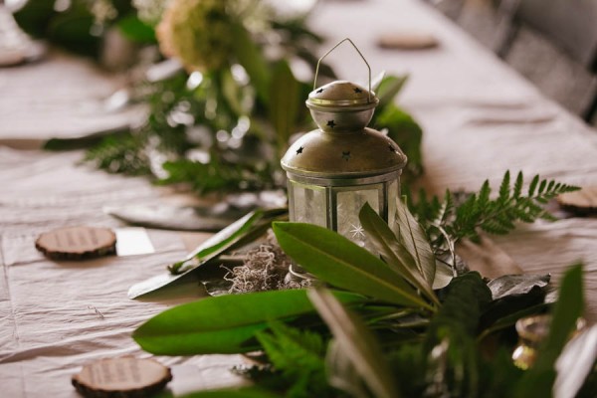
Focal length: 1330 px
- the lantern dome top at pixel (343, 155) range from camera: 110.9 cm
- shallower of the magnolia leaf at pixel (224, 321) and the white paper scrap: The magnolia leaf
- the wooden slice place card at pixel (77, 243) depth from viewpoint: 129.8 cm
